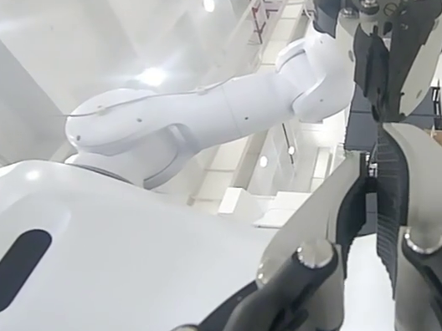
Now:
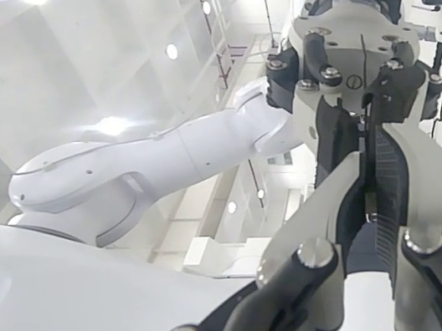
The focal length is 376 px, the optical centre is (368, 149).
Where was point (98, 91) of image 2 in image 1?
[139, 42]
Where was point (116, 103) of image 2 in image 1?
[157, 54]
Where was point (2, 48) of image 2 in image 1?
out of view
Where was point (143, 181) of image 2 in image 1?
[186, 132]
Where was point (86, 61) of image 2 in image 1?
[128, 11]
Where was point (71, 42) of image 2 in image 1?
out of view
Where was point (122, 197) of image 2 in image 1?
[167, 146]
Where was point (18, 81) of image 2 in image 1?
[67, 29]
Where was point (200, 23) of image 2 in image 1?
out of view
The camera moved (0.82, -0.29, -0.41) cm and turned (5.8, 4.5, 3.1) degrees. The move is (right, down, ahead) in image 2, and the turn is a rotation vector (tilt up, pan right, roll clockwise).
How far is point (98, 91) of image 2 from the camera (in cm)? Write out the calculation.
Same point in image 1: (139, 42)
Lens distortion: small
Corrected for the turn = (139, 42) rotated by (-5.8, -4.5, -3.1) degrees = (97, 91)
Shift in x = 97 - 98 = -1 px, too small to triangulate
Estimated depth ≈ 480.6 cm
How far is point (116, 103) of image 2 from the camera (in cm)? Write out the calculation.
Same point in image 1: (157, 54)
Lens distortion: small
Corrected for the turn = (157, 54) rotated by (-5.8, -4.5, -3.1) degrees = (117, 103)
Shift in x = 117 - 116 = 1 px, too small to triangulate
Estimated depth ≈ 511.5 cm
